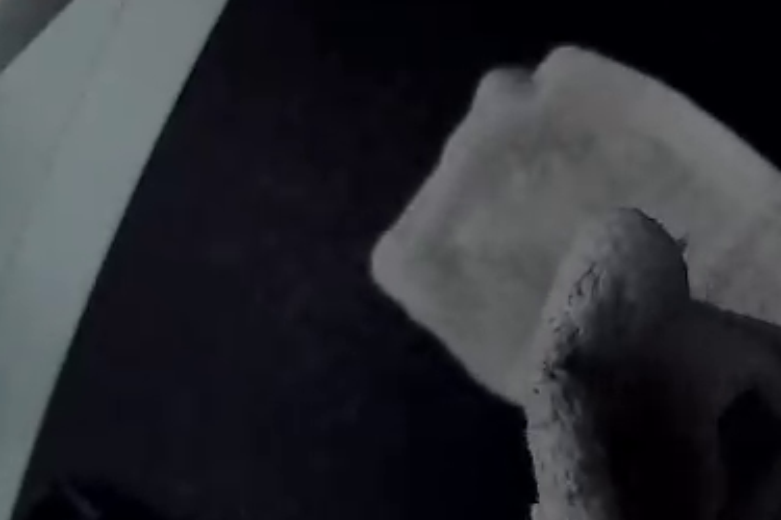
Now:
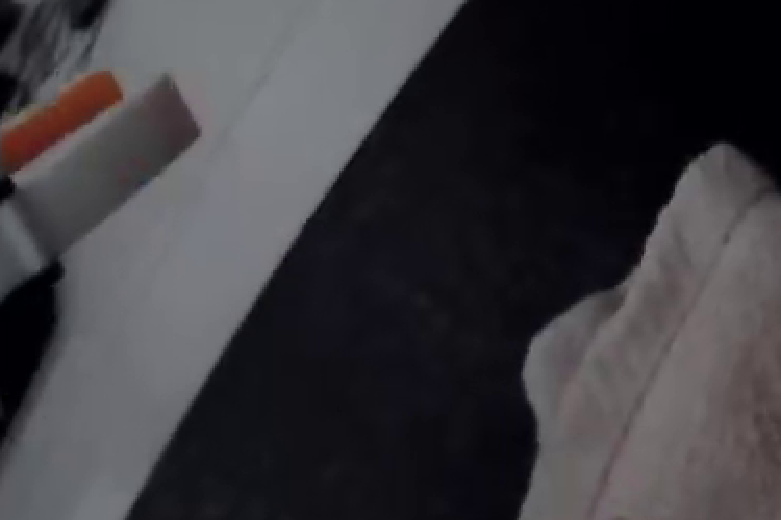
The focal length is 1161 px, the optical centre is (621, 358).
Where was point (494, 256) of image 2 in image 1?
[300, 123]
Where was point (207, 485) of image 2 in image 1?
[103, 369]
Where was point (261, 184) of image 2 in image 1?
[114, 126]
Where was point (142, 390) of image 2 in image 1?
[39, 320]
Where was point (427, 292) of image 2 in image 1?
[254, 163]
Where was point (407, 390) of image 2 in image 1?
[247, 239]
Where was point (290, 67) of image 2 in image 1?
[126, 29]
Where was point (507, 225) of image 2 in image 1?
[307, 98]
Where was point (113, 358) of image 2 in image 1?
[10, 306]
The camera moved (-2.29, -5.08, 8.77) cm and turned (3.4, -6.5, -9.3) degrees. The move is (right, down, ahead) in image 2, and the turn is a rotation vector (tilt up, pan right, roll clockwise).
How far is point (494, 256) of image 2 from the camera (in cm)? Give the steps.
Match in image 1: (300, 123)
Lens distortion: too large to triangulate
Estimated depth ~ 36.2 cm
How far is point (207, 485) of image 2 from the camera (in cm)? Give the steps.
Match in image 1: (103, 369)
Lens distortion: too large to triangulate
Estimated depth ~ 43.2 cm
